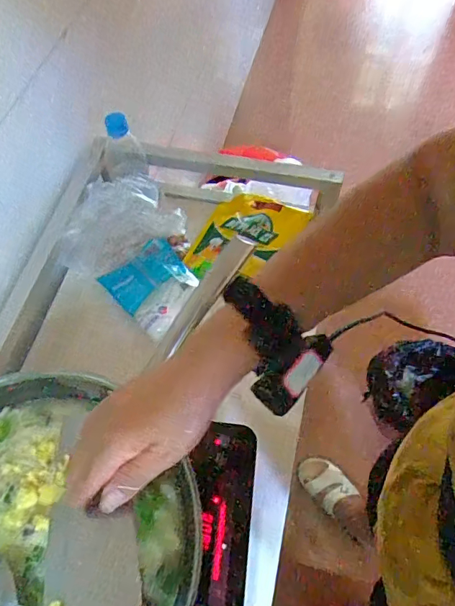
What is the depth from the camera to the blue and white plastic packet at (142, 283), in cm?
66.2
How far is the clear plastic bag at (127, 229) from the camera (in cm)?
66.4
